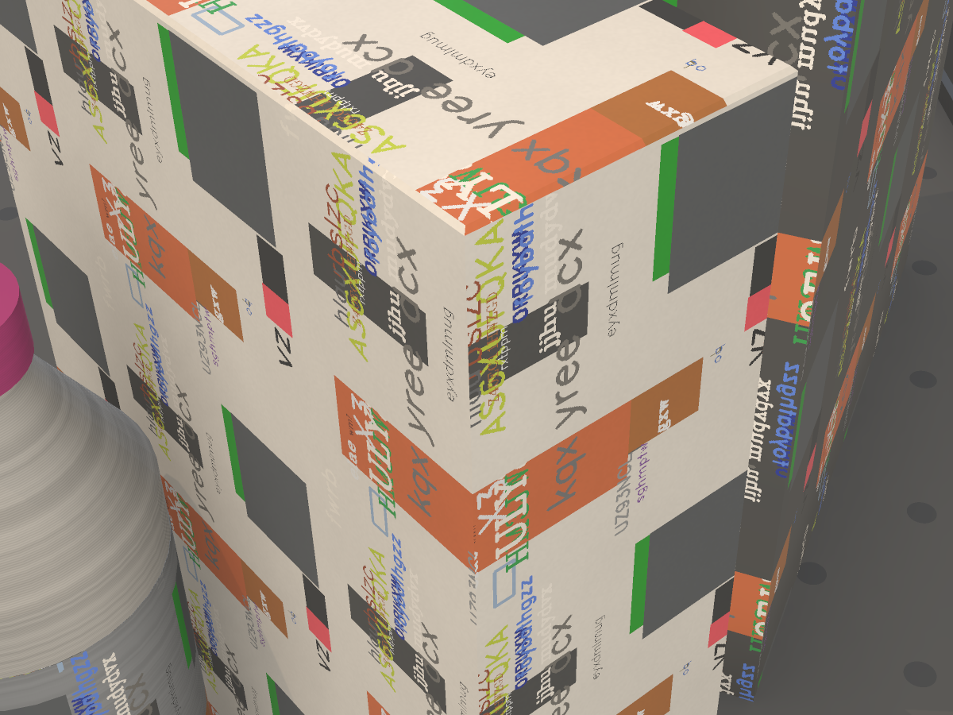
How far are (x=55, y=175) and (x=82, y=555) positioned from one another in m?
0.075

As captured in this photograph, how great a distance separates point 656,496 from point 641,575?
0.018m

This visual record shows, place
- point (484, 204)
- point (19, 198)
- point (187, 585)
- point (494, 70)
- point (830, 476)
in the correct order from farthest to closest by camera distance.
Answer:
point (830, 476) → point (187, 585) → point (19, 198) → point (494, 70) → point (484, 204)

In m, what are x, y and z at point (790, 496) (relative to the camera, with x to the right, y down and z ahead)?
(0.072, 0.032, 0.364)

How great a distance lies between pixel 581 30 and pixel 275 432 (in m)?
0.089

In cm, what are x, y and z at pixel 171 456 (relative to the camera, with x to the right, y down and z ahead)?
(-6.3, 2.0, 32.7)

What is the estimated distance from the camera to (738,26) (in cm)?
28.4

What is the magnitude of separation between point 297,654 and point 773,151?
0.148m

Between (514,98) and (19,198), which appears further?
(19,198)

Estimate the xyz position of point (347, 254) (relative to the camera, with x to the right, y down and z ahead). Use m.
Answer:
(-0.018, -0.014, 0.222)

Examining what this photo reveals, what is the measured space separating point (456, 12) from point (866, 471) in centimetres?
26.5

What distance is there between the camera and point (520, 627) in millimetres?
251

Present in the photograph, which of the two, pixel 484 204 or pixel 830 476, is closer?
pixel 484 204

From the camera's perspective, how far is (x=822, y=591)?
42.5 centimetres

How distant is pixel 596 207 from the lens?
0.209 metres

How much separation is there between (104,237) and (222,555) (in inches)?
2.82

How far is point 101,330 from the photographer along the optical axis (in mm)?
328

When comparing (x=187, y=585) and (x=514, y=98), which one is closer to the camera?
(x=514, y=98)

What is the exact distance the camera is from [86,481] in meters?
0.291

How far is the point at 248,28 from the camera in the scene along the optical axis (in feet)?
0.767

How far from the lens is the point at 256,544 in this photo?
308 mm

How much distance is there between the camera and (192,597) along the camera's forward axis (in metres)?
0.360

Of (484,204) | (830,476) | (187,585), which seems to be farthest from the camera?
(830,476)
